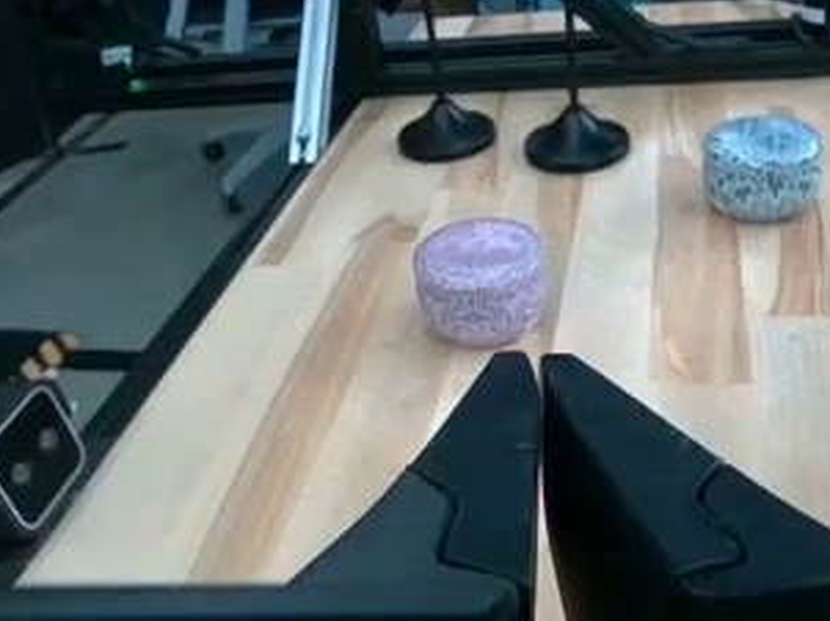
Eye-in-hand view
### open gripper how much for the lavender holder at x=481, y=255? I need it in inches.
It's about 2.3 in across.

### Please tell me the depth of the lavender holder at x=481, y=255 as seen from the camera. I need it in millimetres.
I'd say 417 mm.

